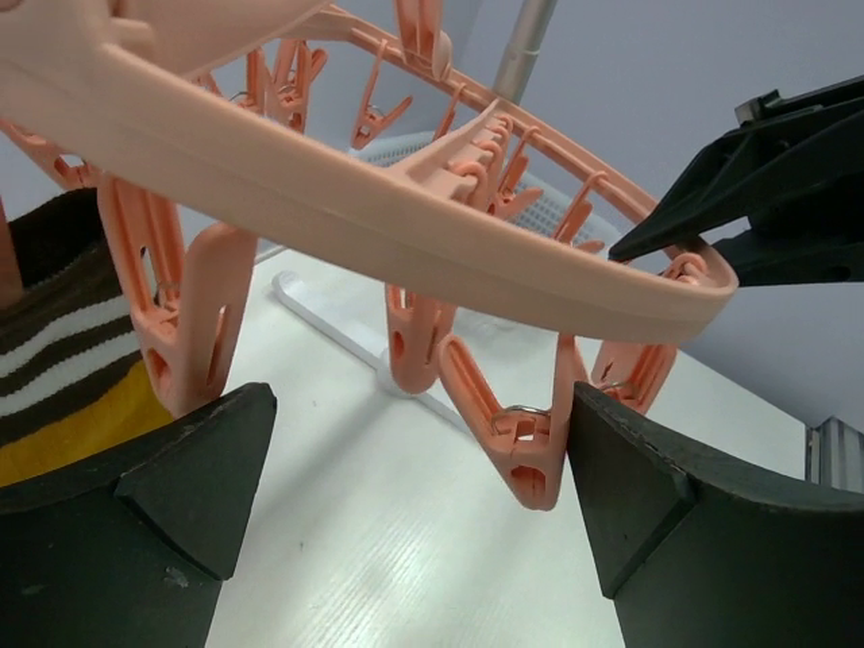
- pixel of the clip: <189, 317>
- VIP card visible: N
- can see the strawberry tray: N
